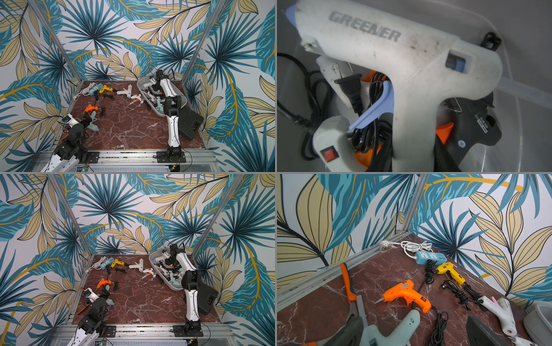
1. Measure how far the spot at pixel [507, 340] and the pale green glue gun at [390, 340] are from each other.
Roughly 0.412 m in a straight line.
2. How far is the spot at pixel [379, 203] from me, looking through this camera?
I'd say 0.392 m.
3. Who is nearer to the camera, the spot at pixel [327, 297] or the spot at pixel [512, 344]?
The spot at pixel [327, 297] is closer.
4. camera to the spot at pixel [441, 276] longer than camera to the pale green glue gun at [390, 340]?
yes
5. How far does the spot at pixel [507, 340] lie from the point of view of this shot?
Estimated at 0.375 m.
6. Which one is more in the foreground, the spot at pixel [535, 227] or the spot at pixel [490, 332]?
Pretty sure it's the spot at pixel [490, 332].
